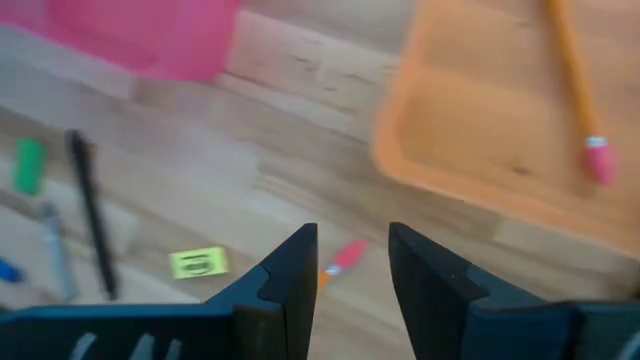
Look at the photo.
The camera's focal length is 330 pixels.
**If the yellow-green eraser near column 203, row 261 is dragged toward the long orange pencil near column 598, row 153, which side of the yellow-green eraser near column 203, row 261 trails, right or left?
[1] right
[2] left**
2

**If a sideways scanning beam hits the green eraser near column 30, row 170 after the long orange pencil near column 598, row 153, is it travelling toward the right or left?
[1] right
[2] left**
2

**Suppose a gust pushed the green eraser near column 30, row 170 rightward in the camera's view. Would that bring it nearer to the yellow-green eraser near column 203, row 261 side to side?
[1] no
[2] yes**
2

